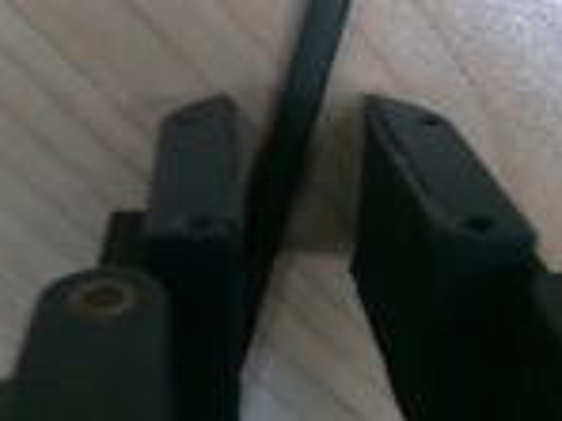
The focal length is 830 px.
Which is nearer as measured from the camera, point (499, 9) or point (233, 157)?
point (233, 157)

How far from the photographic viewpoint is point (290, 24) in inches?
4.01

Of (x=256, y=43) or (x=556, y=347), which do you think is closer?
(x=556, y=347)

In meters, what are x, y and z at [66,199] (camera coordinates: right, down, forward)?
(-0.029, -0.002, 0.109)

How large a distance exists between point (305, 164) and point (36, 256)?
0.127 feet

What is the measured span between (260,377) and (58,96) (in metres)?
0.05

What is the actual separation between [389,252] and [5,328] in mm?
60

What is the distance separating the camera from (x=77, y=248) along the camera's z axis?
11.2 centimetres

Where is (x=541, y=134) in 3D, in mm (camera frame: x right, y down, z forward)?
(33, -10, 109)

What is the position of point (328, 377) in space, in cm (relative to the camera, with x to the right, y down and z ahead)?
(0.6, 2.3, 12.0)

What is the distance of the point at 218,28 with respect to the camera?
10.2cm

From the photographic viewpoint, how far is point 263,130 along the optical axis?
10.7cm

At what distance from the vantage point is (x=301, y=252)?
11.2 cm

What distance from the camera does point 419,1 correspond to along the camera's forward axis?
10.2 centimetres

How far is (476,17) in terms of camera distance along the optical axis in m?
0.10

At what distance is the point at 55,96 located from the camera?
0.341 ft

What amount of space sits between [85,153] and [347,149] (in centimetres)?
3.4

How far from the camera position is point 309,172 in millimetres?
109

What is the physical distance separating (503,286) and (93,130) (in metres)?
0.06
